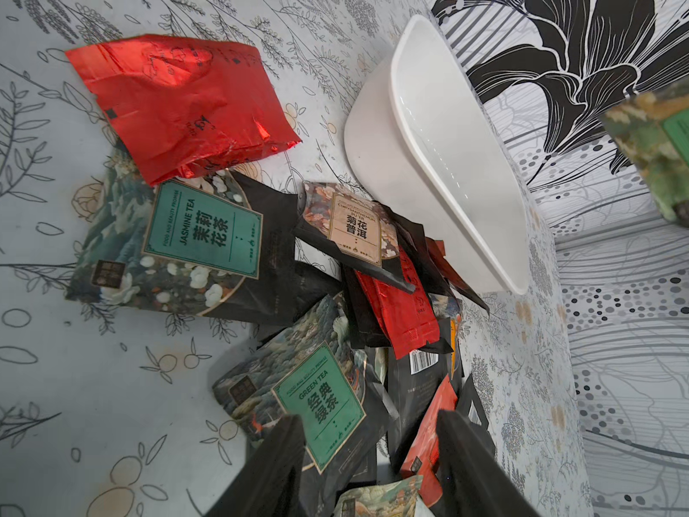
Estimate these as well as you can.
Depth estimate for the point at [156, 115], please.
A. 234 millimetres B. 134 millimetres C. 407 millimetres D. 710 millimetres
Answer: B.
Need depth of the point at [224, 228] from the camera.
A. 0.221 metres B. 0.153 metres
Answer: B.
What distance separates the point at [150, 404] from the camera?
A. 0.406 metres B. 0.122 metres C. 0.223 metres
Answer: B.
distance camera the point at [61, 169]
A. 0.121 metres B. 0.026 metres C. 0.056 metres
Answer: A.
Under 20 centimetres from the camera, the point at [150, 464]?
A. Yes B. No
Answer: A.
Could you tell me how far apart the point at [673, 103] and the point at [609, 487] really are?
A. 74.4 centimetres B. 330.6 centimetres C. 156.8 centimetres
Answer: A.
